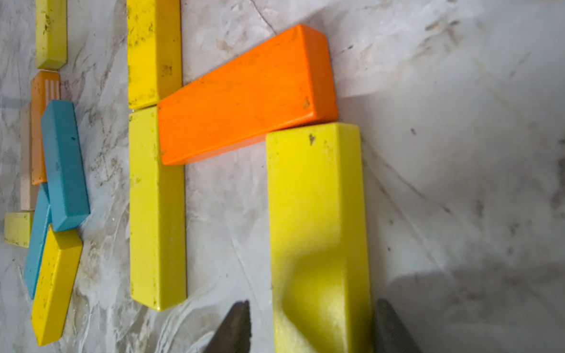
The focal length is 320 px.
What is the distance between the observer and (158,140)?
15.6cm

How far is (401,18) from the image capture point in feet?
0.289

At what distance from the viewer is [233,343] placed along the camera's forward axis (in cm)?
8.3

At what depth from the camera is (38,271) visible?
0.287m

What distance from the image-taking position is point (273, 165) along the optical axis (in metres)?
0.105

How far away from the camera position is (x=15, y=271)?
15.50 inches

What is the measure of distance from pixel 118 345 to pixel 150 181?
0.390ft

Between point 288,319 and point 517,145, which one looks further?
point 288,319

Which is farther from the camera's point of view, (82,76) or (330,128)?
(82,76)

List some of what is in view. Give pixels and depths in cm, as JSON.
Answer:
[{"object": "short yellow plank", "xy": [316, 199], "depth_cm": 9.4}]

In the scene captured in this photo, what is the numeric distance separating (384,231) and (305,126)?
38 mm

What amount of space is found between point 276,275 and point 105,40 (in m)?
0.206

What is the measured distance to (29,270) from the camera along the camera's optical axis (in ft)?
0.985

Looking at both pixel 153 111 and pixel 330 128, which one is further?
pixel 153 111

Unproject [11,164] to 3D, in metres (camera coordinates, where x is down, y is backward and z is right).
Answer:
(-0.017, -0.405, -0.312)

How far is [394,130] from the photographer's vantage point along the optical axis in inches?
3.63

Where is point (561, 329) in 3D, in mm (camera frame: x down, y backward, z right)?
(32, -70, 62)

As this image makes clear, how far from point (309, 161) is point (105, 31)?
0.206 m
